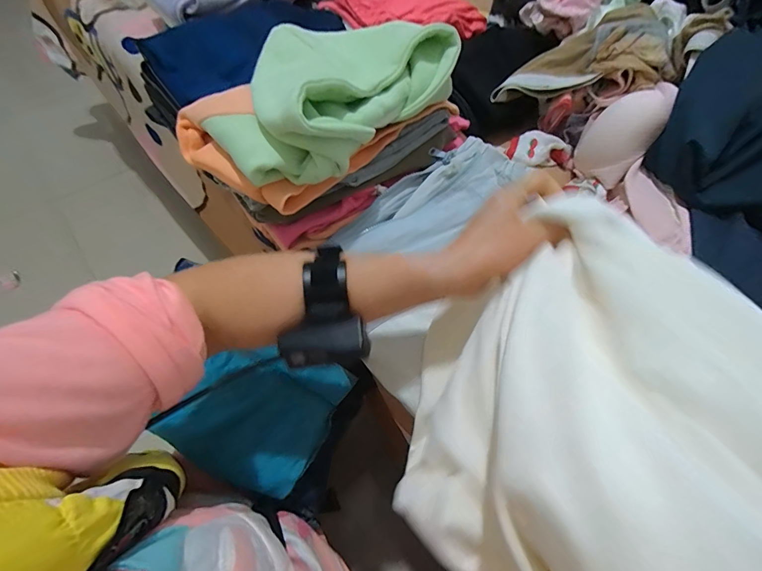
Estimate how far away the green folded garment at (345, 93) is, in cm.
45.3
